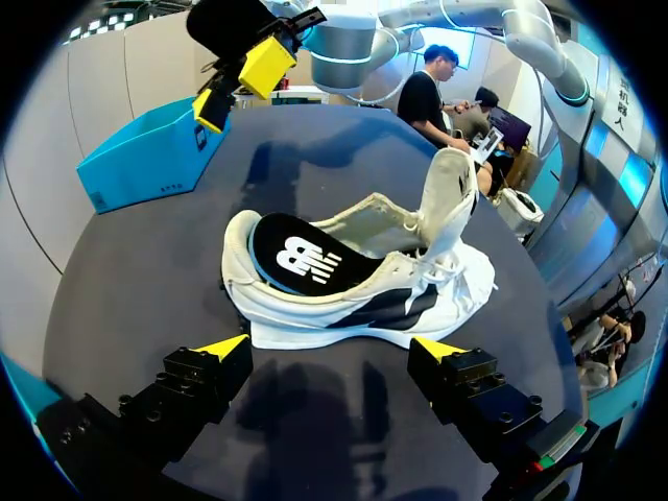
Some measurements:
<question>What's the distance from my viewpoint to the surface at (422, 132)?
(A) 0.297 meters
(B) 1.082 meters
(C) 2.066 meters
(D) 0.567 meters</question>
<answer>B</answer>
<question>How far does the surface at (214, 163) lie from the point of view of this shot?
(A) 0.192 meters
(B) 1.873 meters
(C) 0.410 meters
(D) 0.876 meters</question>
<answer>C</answer>
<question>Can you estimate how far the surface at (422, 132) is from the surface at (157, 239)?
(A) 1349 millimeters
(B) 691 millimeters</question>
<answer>A</answer>
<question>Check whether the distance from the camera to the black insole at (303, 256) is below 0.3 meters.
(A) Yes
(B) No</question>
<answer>A</answer>
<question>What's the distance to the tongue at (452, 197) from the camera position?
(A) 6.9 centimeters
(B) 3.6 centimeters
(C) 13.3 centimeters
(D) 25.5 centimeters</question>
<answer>C</answer>
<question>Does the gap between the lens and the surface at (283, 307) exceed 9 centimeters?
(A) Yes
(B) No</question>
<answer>A</answer>
